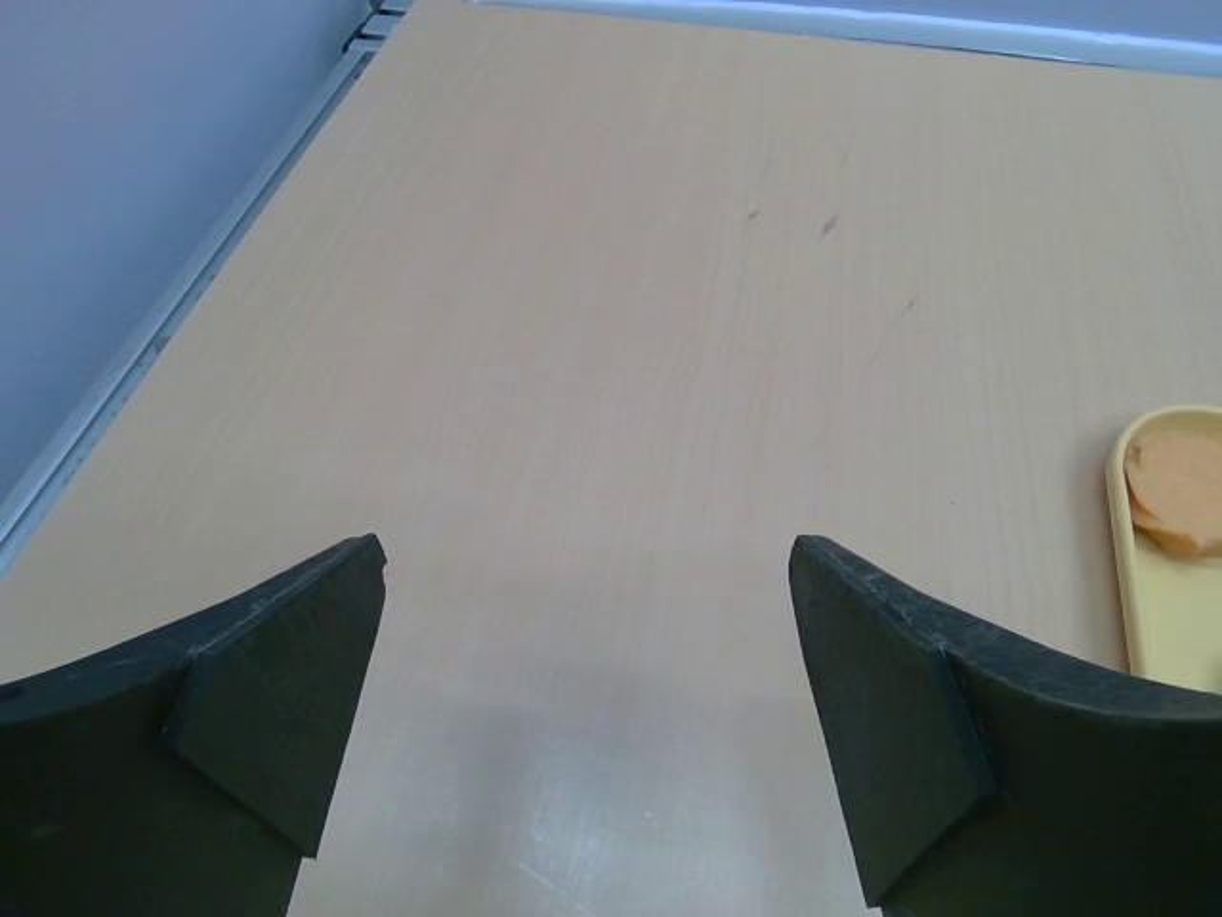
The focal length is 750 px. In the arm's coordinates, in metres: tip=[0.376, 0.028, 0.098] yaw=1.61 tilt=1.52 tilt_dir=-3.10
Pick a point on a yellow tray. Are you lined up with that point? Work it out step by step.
Yellow tray: pixel (1169, 593)
Where the gripper would land if lowered straight down: (603, 698)
Offset right in the picture ≈ 0.177 m
Offset up in the picture ≈ 0.029 m
Picture right, in the arm's axes = (cos(yaw), sin(yaw)) = (cos(1.61), sin(1.61)) = (-0.039, 0.999)
Picture up, in the arm's axes = (-sin(yaw), cos(yaw)) = (-0.999, -0.039)
Move = offset right × picture right + offset up × picture up = 0.177 × (-0.039, 0.999) + 0.029 × (-0.999, -0.039) = (-0.036, 0.176) m
New position = tip + move = (0.376, 0.028) + (-0.036, 0.176) = (0.340, 0.204) m
Length of the move = √((-0.036)² + 0.176²) = 0.180 m
Lined up (within 0.02 m)? 0.180 ≥ 0.02, so no
